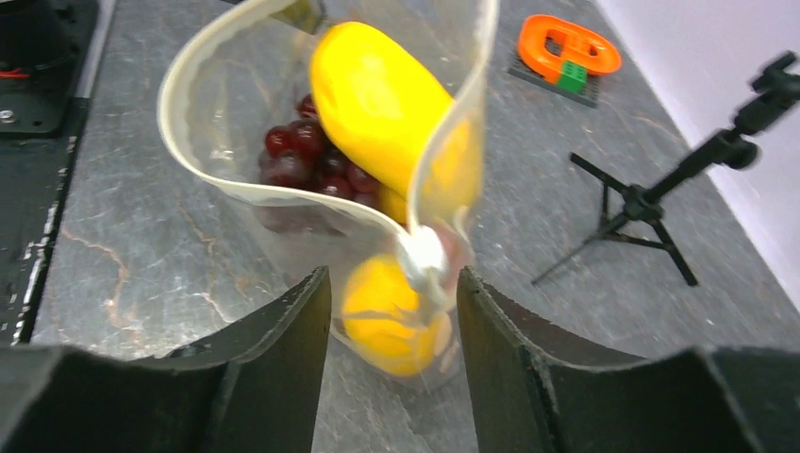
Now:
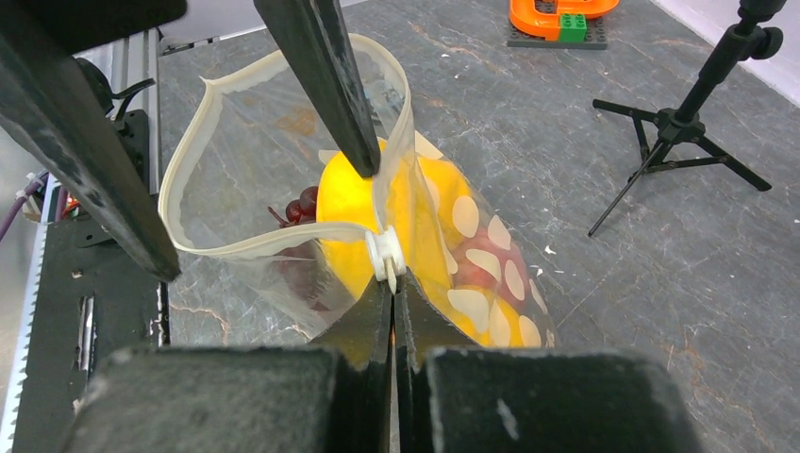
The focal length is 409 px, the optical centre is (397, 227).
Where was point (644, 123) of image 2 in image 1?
[612, 191]
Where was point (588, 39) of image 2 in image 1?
[582, 92]
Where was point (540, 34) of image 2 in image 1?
[540, 72]
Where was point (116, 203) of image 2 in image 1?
moved
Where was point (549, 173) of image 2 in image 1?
[512, 210]
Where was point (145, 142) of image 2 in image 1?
[87, 36]
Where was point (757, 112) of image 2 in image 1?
[703, 212]
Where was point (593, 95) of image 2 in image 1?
[572, 148]
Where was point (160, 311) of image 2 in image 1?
[47, 235]
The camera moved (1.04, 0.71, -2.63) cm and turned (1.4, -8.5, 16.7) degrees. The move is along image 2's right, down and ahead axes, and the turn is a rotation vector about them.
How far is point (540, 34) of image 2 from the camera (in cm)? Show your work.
In image 1: (540, 72)
Lens distortion: small
Corrected for the turn = (540, 72) rotated by (-1.4, 8.5, -16.7) degrees = (556, 30)
Parallax in x = 556 - 540 = 16 px
Pixels from centre = 556 - 397 = 159 px
Depth = (focal length * move right - pixels from centre * move ahead) / parallax = (409 * 1.04 - 159 * (-2.63)) / 16 = (425.36 - (-418.17)) / 16 = 843.53 / 16 = 52.7 cm
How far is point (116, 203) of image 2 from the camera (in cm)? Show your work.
In image 1: it moved, so can't triangulate
Depth ≈ 8.6 cm
